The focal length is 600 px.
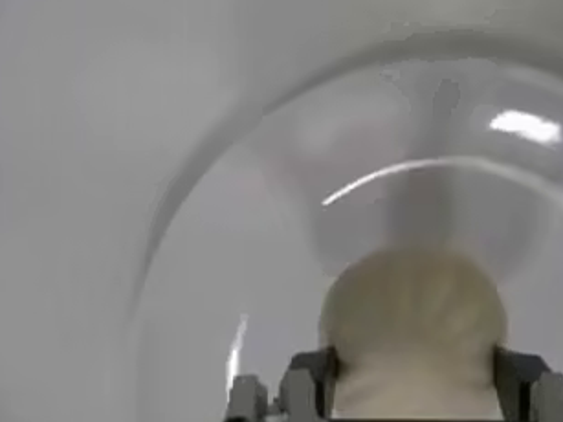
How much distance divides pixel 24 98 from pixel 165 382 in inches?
6.60

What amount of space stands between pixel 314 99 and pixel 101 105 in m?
0.113

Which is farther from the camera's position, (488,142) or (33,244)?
(33,244)

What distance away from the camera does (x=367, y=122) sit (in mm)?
301

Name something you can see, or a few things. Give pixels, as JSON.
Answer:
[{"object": "baozi", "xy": [413, 327]}]

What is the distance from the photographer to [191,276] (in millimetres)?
325

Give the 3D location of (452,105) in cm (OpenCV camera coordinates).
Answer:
(8.9, -5.5, 30.4)

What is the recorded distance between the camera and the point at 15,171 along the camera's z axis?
34.5 cm

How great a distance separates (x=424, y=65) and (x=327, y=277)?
12.8 cm

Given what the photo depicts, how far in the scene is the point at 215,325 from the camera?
12.94 inches

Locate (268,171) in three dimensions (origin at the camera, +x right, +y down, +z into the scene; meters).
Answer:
(-0.005, -0.020, 0.312)

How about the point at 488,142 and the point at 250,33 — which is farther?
the point at 250,33

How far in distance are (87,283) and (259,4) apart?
176 mm

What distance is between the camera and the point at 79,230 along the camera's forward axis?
1.121ft

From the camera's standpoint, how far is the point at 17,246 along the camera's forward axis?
0.345 meters

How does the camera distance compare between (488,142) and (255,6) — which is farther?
(255,6)

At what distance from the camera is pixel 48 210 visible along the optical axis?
34.3 cm

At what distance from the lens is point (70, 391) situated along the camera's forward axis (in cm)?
34.1
